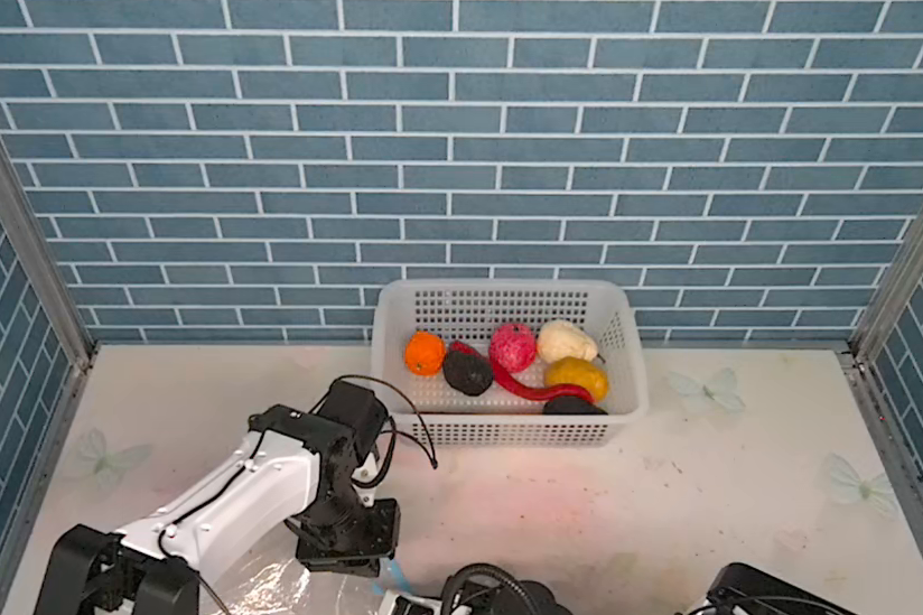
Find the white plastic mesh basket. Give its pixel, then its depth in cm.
(423, 409), 116.3 cm
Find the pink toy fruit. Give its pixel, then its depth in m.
(513, 345), 1.158 m
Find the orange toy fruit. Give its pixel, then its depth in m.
(423, 353), 1.160 m
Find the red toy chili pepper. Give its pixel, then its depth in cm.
(534, 393), 114.9 cm
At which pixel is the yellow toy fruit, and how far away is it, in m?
(562, 371), 1.134 m
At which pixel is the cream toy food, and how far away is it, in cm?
(558, 339), 116.3 cm
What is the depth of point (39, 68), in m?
0.94
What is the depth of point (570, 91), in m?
0.96
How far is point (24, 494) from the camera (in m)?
1.12
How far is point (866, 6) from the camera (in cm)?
89.2
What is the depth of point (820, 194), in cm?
106.9
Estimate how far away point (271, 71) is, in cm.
94.0
